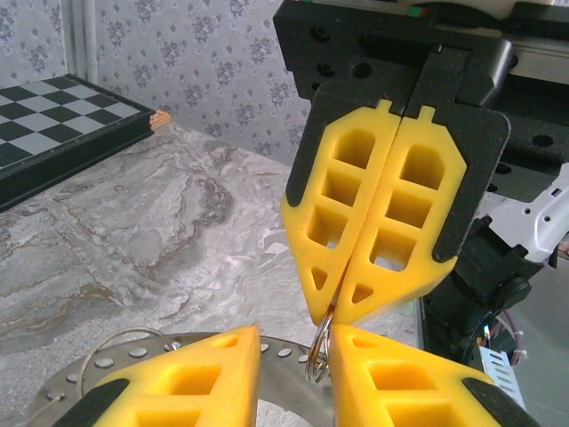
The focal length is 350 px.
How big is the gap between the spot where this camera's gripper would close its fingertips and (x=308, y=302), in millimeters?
13

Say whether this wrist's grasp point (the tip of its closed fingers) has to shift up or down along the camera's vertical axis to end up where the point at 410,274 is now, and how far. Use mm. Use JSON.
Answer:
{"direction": "up", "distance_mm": 19}

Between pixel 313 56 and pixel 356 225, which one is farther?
pixel 313 56

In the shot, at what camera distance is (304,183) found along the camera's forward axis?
0.102 metres

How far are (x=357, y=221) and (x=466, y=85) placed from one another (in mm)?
45

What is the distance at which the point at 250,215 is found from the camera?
52.0 cm

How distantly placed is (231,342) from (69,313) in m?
0.320

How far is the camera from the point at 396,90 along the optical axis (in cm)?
9.7

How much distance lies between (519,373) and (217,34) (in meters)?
0.717

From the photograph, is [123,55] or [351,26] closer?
[351,26]

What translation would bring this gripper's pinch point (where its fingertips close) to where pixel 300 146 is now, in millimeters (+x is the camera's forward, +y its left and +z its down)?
(10, -2, -55)

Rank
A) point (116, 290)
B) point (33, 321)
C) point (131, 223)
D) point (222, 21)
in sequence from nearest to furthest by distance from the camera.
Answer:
point (33, 321), point (116, 290), point (131, 223), point (222, 21)

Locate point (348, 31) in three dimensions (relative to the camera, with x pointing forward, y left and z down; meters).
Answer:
(0.103, -0.018, -0.054)

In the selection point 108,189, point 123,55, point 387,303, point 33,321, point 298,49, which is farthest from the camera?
point 123,55

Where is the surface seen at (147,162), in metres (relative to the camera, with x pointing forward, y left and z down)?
(0.547, 0.223, -0.081)

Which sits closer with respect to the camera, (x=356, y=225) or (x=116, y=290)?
(x=356, y=225)

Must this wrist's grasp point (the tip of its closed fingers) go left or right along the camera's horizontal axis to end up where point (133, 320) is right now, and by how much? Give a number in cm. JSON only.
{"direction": "left", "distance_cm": 15.4}

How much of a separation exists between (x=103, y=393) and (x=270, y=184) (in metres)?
0.547

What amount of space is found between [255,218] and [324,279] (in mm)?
420

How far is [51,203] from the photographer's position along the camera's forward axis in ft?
1.394

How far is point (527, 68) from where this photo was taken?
0.099 meters

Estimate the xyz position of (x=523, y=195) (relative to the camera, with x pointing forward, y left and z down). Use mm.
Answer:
(134, -91, -7)

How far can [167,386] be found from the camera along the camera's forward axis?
0.066 meters

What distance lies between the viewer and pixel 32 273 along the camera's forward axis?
1.140ft

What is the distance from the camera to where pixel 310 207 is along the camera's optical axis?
10.1 centimetres

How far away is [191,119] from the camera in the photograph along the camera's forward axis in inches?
29.74

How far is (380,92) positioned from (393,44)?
0.016 m
